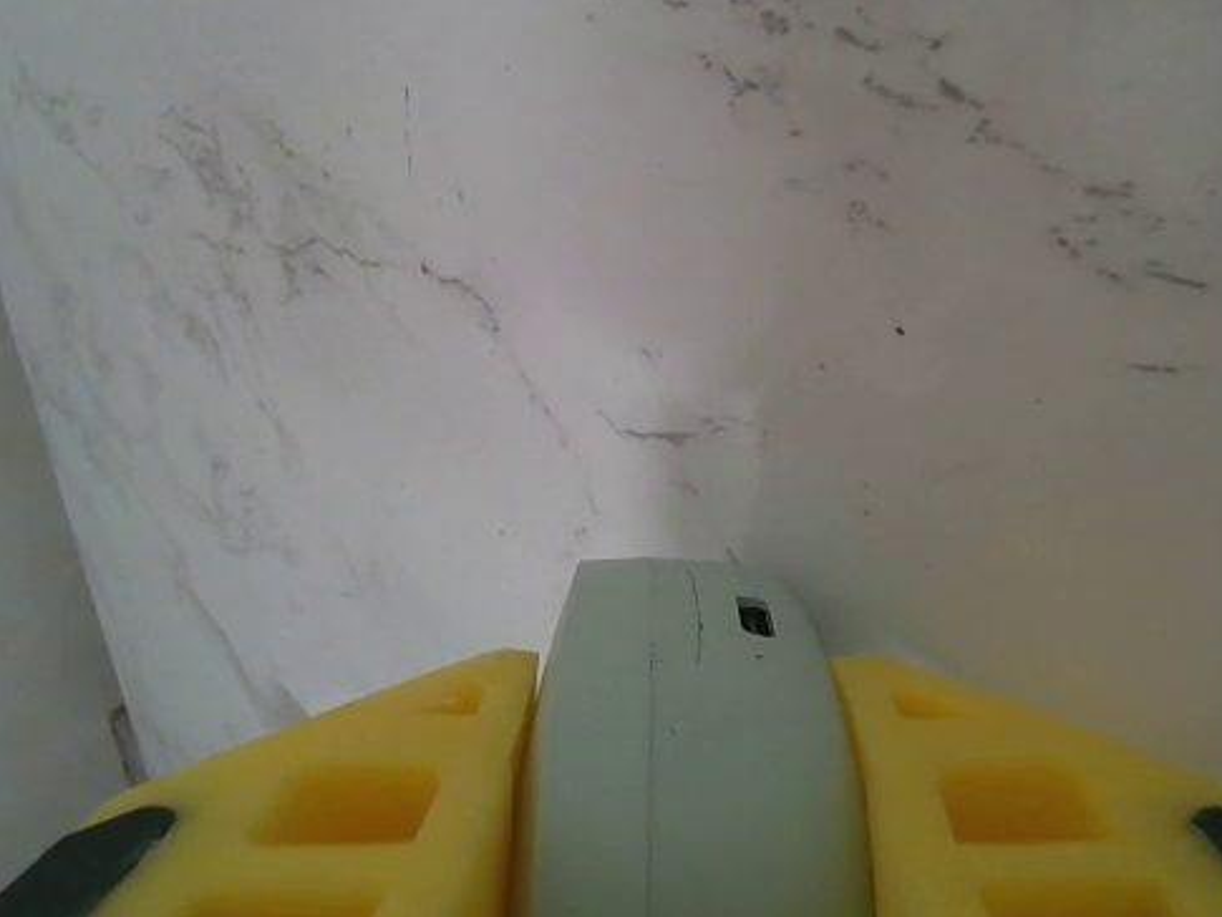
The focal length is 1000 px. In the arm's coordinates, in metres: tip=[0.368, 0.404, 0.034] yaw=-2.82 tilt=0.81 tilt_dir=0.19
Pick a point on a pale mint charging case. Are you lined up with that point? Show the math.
Pale mint charging case: pixel (684, 746)
Where the gripper would land if lowered straight down: (835, 603)
Error right in the picture ≈ 0.012 m, ignoring height (the point only appears left of the landing spot because of the viewpoint)
Error up in the picture ≈ 0.012 m, ignoring height (the point only appears below the landing spot because of the viewpoint)
Picture right, in the arm's axes = (cos(yaw), sin(yaw)) = (cos(-2.82), sin(-2.82)) = (-0.949, -0.316)
Picture up, in the arm's axes = (-sin(yaw), cos(yaw)) = (0.316, -0.949)
Move = error right * picture right + error up * picture up = 0.012 * (-0.949, -0.316) + 0.012 * (0.316, -0.949) = (-0.008, -0.015) m
New position = tip + move = (0.368, 0.404) + (-0.008, -0.015) = (0.360, 0.389) m
Distance to move = sqrt((-0.008)^2 + (-0.015)^2) = 0.017 m
Lined up (within 0.02 m)? 0.017 < 0.02, so yes
